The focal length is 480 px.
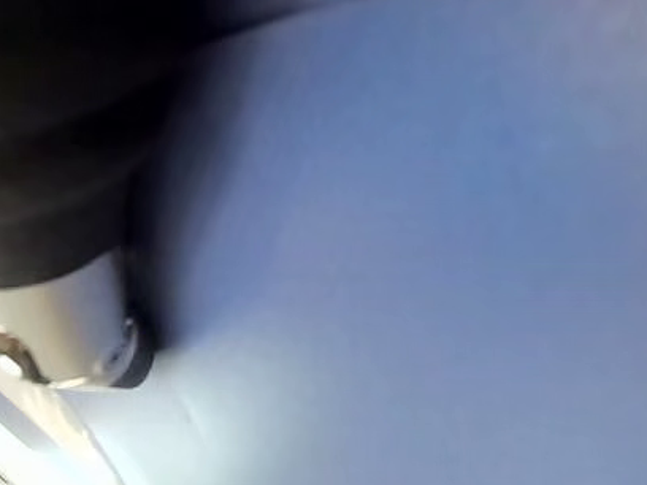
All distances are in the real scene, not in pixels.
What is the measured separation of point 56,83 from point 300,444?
0.080 metres

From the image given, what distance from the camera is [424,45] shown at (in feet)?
0.180

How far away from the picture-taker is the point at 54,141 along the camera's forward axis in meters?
0.060

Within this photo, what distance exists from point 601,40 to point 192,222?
0.244ft

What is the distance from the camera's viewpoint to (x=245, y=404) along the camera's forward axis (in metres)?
0.113

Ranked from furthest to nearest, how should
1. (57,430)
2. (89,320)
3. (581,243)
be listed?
(57,430)
(89,320)
(581,243)

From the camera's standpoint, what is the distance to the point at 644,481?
0.215 feet

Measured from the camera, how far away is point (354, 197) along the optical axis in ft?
0.218

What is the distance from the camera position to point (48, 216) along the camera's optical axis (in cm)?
6.4

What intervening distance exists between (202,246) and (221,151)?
0.026 m

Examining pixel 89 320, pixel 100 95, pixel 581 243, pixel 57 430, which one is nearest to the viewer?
pixel 581 243

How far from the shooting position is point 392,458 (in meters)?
0.086

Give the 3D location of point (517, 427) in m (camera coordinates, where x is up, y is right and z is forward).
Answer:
(-0.025, 0.026, 0.067)

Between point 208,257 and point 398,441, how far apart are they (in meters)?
0.050

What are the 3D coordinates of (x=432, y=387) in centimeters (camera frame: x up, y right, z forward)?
(-2.2, 1.6, 7.2)

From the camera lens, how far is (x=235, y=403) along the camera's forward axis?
0.116m

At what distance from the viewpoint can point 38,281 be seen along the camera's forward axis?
77mm

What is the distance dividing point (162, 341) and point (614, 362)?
10.1 cm

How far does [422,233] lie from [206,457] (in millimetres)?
103

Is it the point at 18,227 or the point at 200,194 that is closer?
the point at 18,227

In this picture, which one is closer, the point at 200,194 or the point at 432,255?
the point at 432,255

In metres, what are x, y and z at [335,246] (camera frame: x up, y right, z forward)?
(-0.001, 0.002, 0.075)

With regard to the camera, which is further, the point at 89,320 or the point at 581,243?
the point at 89,320
